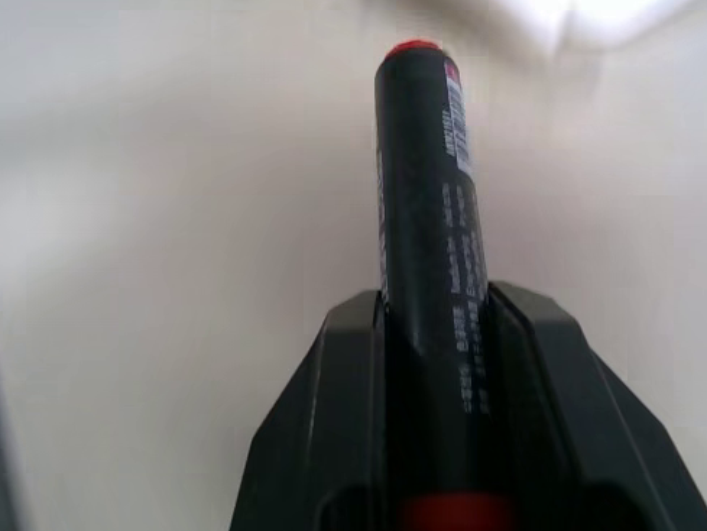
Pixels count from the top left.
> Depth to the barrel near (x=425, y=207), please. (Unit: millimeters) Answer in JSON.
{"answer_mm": 93}
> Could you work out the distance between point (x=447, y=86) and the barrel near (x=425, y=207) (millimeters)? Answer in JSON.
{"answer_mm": 30}
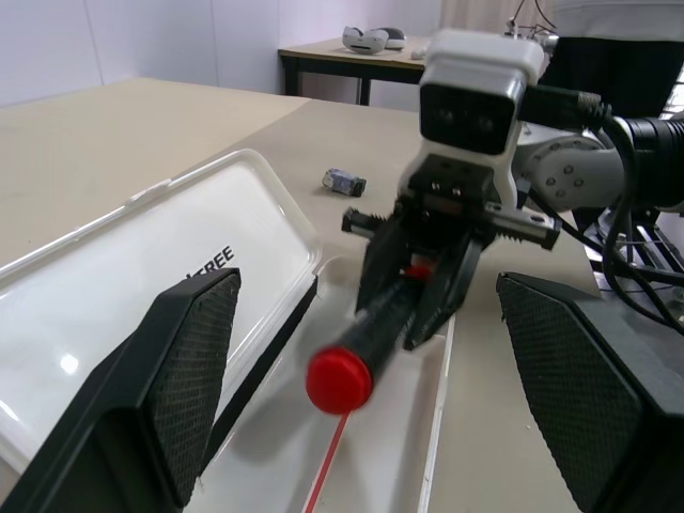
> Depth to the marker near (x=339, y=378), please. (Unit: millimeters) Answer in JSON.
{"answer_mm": 147}
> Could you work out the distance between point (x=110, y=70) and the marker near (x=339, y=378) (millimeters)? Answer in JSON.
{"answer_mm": 865}
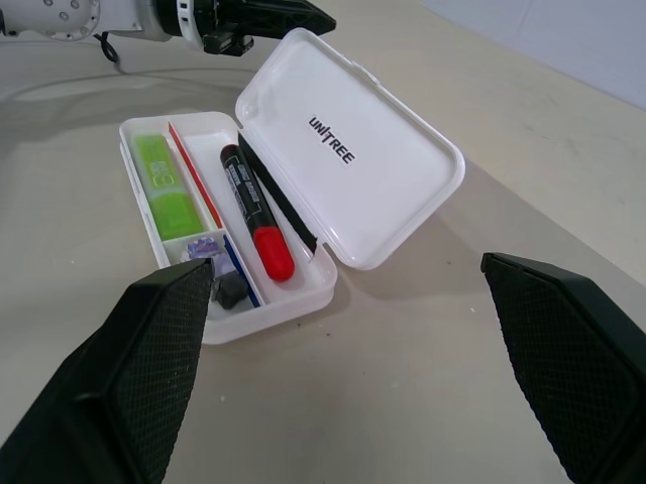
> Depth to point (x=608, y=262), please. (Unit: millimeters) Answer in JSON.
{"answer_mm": 305}
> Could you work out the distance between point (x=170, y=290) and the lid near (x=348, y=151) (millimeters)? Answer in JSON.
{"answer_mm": 201}
